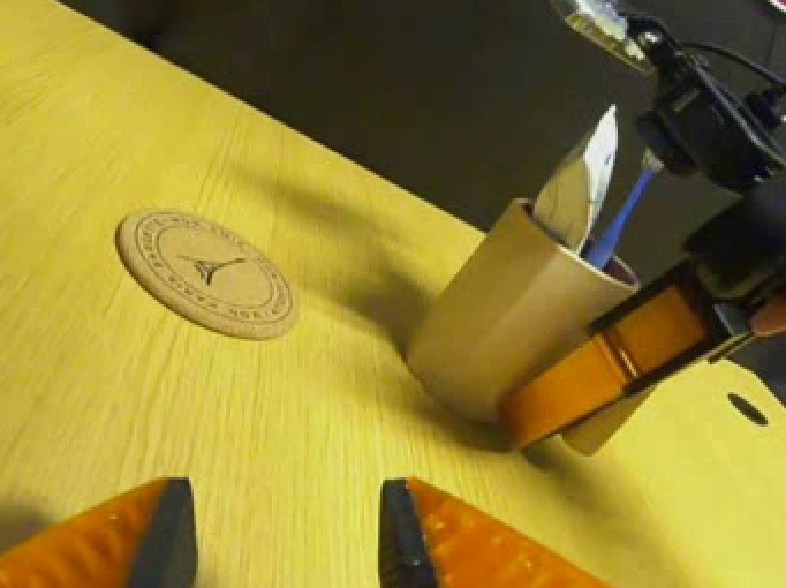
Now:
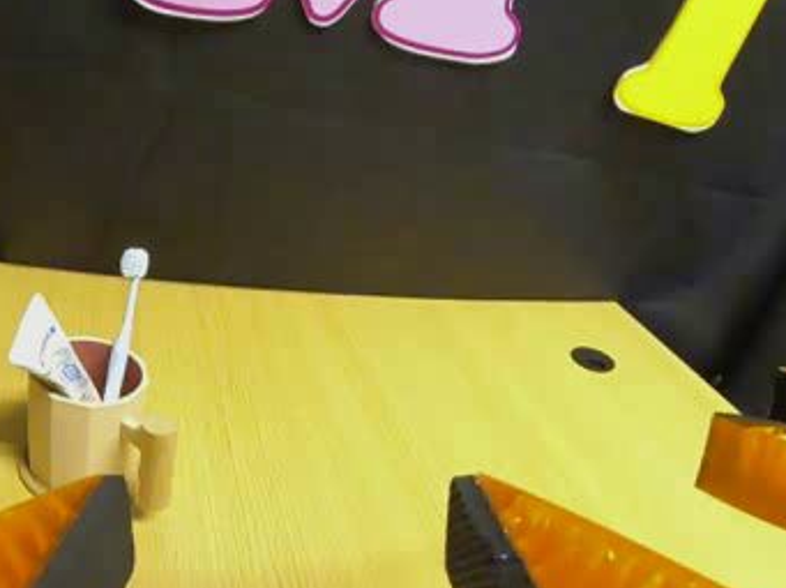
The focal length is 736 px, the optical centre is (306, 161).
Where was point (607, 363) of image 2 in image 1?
[759, 419]
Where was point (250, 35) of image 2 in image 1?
out of view
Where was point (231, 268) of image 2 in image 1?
[417, 150]
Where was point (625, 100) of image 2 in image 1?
out of view
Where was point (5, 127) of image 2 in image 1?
out of view
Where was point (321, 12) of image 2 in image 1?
out of view
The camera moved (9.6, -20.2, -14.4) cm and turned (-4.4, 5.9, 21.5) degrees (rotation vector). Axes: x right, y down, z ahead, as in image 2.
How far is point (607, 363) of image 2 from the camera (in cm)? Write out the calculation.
Match in image 1: (759, 419)
Lens distortion: too large to triangulate
Depth ≈ 79.5 cm
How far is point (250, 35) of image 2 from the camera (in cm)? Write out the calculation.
Match in image 1: out of view, so can't triangulate
Depth ≈ 60.9 cm
